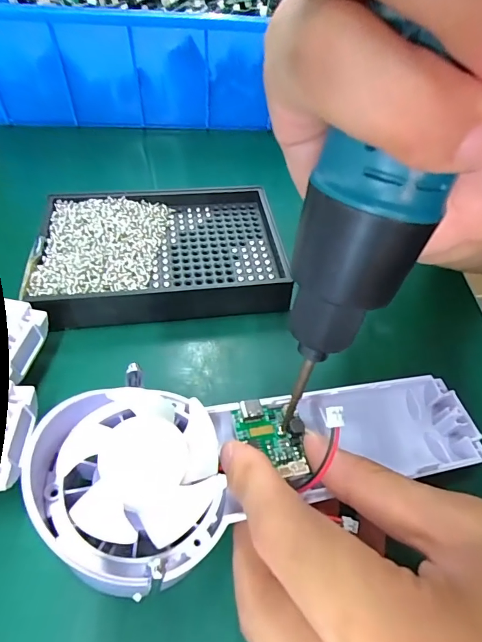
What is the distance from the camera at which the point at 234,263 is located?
232 mm

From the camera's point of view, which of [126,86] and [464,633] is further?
[126,86]

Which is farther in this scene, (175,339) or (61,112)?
(61,112)

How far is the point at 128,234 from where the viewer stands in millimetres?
233

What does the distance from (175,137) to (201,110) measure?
34mm

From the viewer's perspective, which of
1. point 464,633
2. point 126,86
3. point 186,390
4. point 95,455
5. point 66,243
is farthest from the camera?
point 126,86

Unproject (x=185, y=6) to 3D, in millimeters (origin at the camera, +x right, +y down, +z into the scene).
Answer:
(-51, -289, 365)

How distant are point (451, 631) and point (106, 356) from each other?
0.170 m

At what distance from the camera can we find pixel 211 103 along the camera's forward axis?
1.099 feet

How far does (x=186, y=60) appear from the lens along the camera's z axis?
306 mm

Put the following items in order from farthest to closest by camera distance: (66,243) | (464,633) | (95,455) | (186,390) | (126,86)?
(126,86) > (66,243) > (186,390) > (95,455) > (464,633)

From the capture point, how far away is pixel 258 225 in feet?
0.840

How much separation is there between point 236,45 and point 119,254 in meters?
0.195

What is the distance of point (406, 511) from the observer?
119mm

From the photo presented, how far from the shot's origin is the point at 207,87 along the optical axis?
0.324 metres

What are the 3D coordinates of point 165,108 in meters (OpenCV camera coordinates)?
(-0.063, -0.178, 0.334)

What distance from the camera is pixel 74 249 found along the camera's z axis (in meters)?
0.219

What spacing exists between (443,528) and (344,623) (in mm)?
46

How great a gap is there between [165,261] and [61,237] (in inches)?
2.33

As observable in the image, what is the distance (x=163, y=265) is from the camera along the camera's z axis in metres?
0.228

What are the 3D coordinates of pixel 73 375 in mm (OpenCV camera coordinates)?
(-79, 26, 189)

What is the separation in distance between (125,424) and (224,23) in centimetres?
28.8

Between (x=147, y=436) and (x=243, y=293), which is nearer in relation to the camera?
(x=147, y=436)
